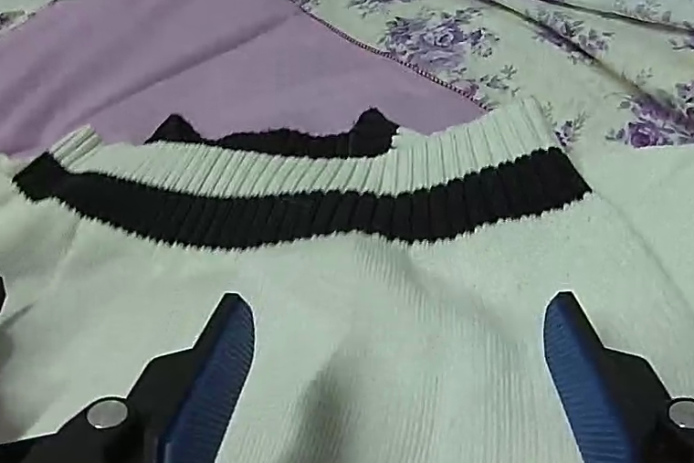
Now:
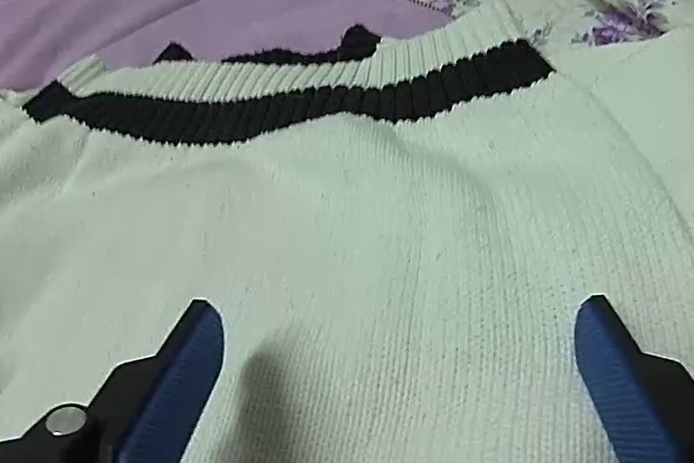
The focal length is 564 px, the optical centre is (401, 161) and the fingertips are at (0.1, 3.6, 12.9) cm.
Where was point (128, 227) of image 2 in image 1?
[119, 344]
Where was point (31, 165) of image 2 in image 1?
[18, 250]
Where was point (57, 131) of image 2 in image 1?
[46, 214]
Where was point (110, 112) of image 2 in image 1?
[102, 198]
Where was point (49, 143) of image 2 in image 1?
[38, 227]
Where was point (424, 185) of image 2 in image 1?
[441, 335]
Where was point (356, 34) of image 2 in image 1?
[370, 120]
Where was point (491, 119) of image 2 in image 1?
[519, 248]
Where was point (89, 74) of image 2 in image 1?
[83, 147]
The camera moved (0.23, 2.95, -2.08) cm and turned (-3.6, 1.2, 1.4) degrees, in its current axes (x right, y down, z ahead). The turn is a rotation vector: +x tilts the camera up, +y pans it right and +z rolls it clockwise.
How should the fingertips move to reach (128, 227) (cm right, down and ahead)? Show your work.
In image 1: (119, 344)
Lens distortion: too large to triangulate
Estimated depth: about 18.5 cm
Right of the camera: about -9.8 cm
Down from the camera: about 2.4 cm
Offset = (right, down, depth) - fingertips = (-9.8, 2.4, 18.5) - (0.1, 3.6, 12.9) = (-9.9, -1.2, 5.6) cm
Would the fingertips close on that exact spot? no
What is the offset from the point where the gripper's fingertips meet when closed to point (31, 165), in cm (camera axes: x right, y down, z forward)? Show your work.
In image 1: (18, 250)
Lens distortion: too large to triangulate
Estimated depth: about 22.3 cm
Right of the camera: about -17.4 cm
Down from the camera: about 0.2 cm
Offset = (right, down, depth) - fingertips = (-17.4, 0.2, 22.3) - (0.1, 3.6, 12.9) = (-17.5, -3.4, 9.4) cm
Would the fingertips close on that exact spot? no
